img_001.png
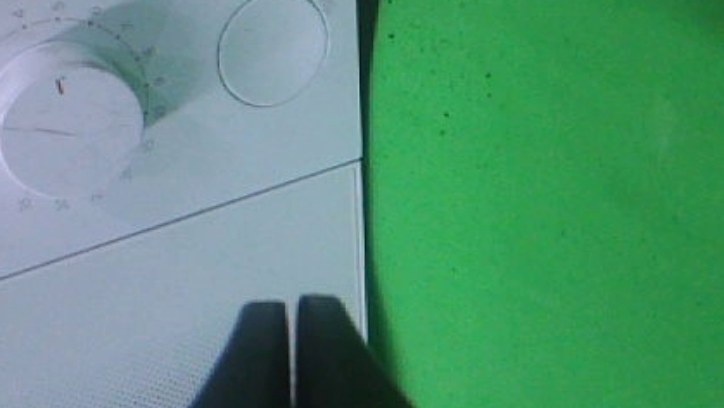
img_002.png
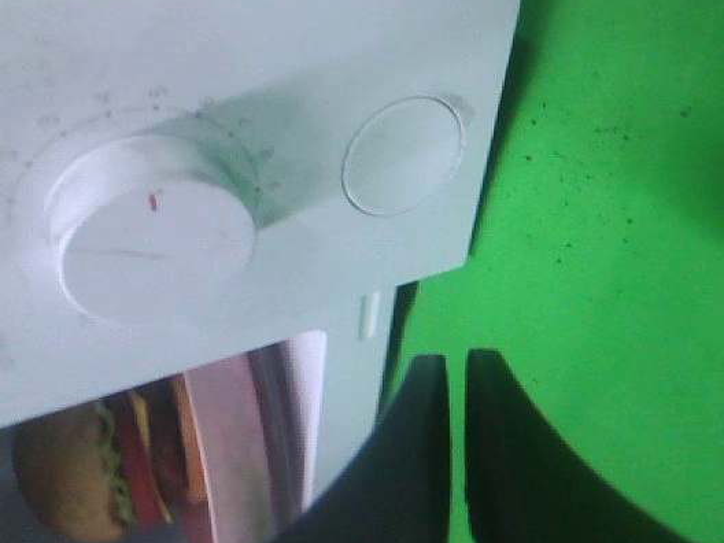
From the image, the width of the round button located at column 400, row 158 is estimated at 33 millimeters.
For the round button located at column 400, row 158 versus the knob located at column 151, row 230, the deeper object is the round button.
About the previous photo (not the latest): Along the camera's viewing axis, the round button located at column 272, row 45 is 245 millimeters out.
